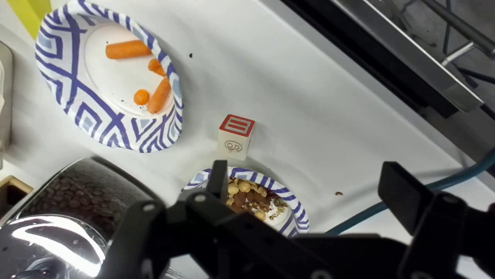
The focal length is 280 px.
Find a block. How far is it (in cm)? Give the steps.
Pixel: (235, 138)
Endpoints: (229, 157), (239, 116)
Size in pixels = √((239 − 229)² + (157 − 116)²) = 42 px
Real size ≈ 4.2 cm
Depth = focal length × real size ÷ size in pixels = 280 × 4.2 ÷ 42 = 28.0 cm
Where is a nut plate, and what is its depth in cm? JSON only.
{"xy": [288, 199], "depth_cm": 28.6}
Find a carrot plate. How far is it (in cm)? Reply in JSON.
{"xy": [112, 83], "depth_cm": 30.6}
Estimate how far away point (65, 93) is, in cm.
29.0
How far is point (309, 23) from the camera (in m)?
0.269
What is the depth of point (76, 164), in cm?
33.4
